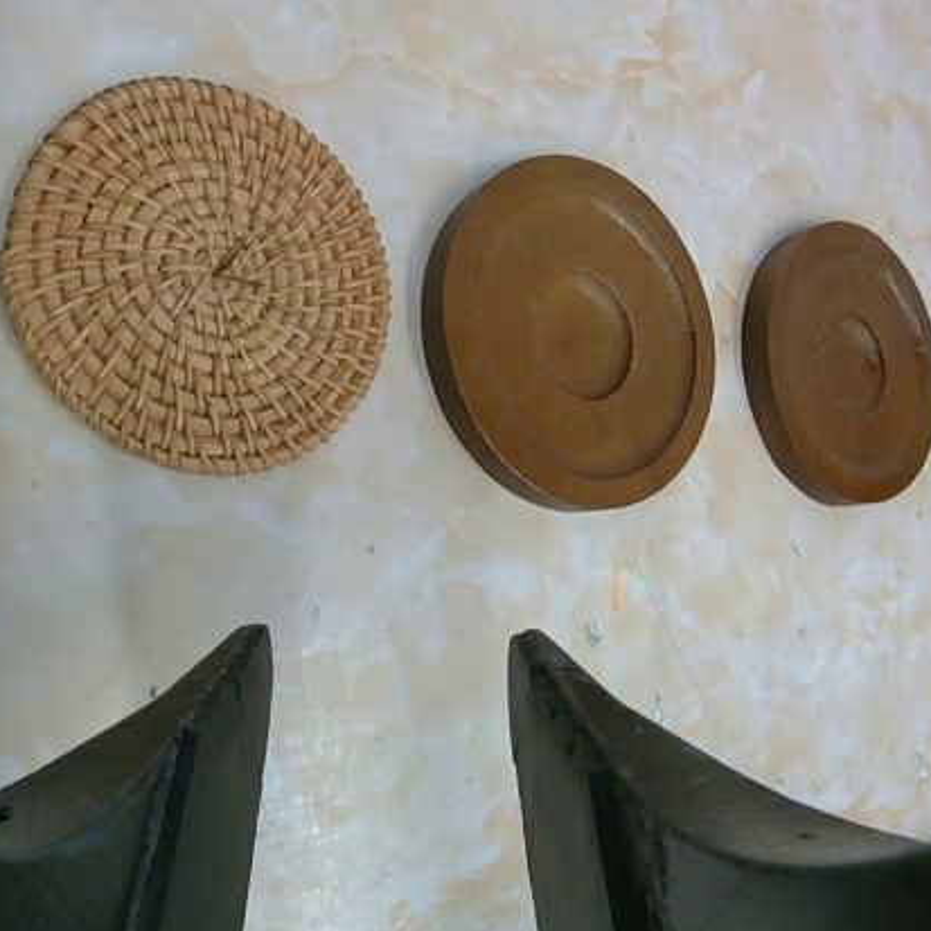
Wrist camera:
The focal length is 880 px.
open gripper how much for the woven coaster near [197, 278]? Roughly is fine. Say it as you would aloud.
ten centimetres
From the dark wooden coaster near [841, 368], how far is the woven coaster near [197, 278]? Roughly is fine. Say it as you would aloud.
twenty-five centimetres
Compare the woven coaster near [197, 278] with the dark wooden coaster near [841, 368]: which one is closer to the camera?
the woven coaster
